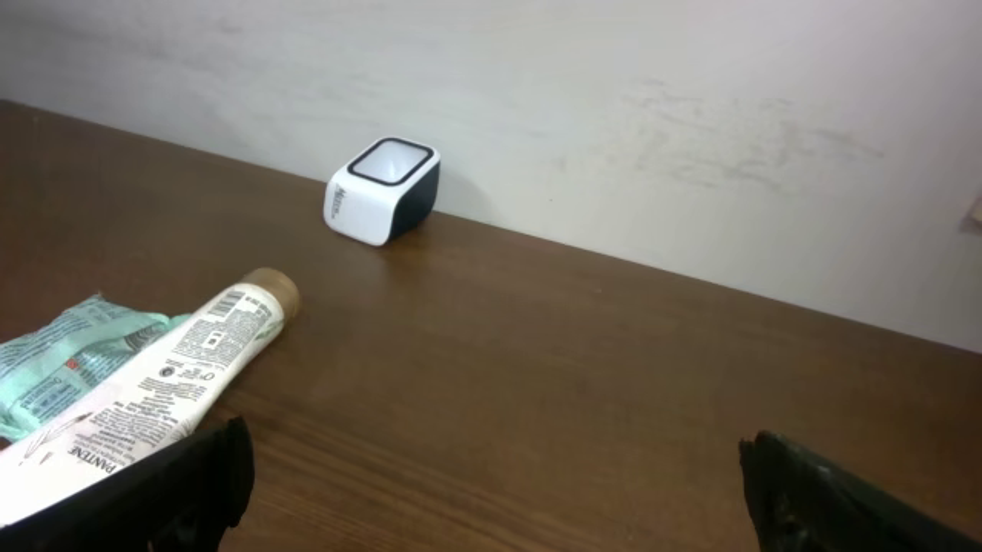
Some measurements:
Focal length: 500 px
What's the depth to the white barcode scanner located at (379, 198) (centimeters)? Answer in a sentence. From where the picture was taken, the white barcode scanner located at (379, 198) is about 53 centimeters away.
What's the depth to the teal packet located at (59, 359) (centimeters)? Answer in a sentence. From where the picture was taken, the teal packet located at (59, 359) is about 27 centimeters away.
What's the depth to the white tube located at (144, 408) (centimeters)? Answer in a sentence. From where the picture was taken, the white tube located at (144, 408) is about 27 centimeters away.
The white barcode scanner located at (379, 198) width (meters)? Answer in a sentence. Measured across, the white barcode scanner located at (379, 198) comes to 0.12 meters.
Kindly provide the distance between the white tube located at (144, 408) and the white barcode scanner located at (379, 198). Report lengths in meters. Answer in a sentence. The distance separating the white tube located at (144, 408) and the white barcode scanner located at (379, 198) is roughly 0.31 meters.
